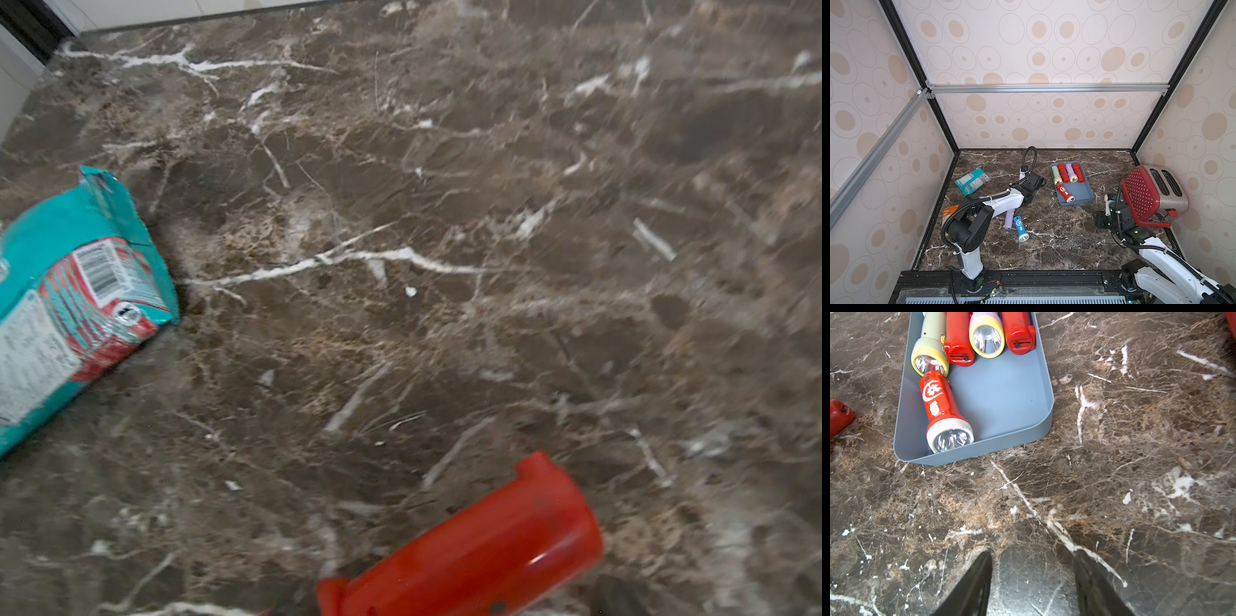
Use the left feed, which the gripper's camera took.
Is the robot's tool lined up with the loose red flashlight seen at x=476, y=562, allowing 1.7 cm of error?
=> no
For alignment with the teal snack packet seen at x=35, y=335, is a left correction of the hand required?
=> yes
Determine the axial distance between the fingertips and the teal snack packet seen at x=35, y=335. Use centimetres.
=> 14.2 cm
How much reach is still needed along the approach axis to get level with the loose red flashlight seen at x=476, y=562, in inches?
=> 1.4 in
